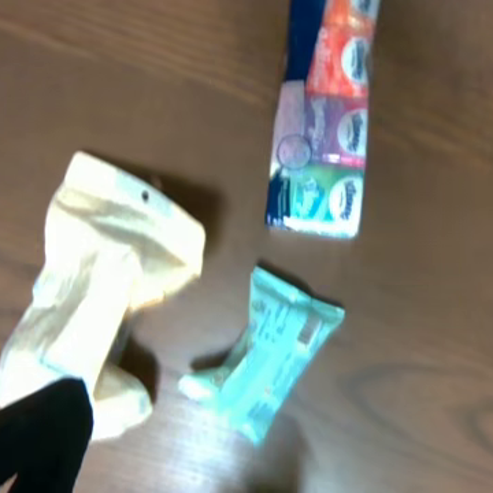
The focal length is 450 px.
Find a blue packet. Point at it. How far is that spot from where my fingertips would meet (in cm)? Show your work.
Where the fingertips would meet: at (295, 404), depth: about 9.5 cm
Blue packet: at (240, 389), depth: about 35.4 cm
Forward = object depth - fingertip depth = 35.4 - 9.5 = 25.9 cm
Right of the fingertips: about -4.6 cm
Down from the fingertips: about 8.0 cm
Straight-line distance = sqrt(forward^2 + right^2 + down^2) = sqrt(25.9^2 + (-4.6)^2 + 8.0^2) = 27.5 cm
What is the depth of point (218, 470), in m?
0.39
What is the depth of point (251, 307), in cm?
36.3
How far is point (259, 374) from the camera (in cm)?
35.5
